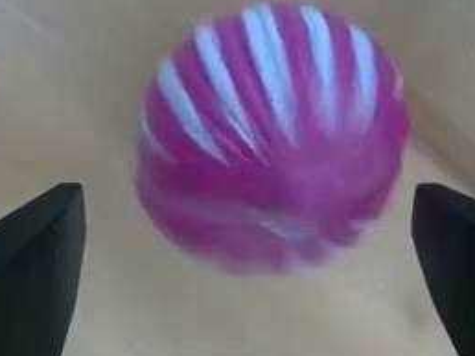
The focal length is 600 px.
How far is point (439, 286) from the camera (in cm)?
9.8
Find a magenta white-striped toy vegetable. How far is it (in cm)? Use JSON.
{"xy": [275, 117], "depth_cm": 11.5}
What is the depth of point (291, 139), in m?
0.115
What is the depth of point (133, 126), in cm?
15.8
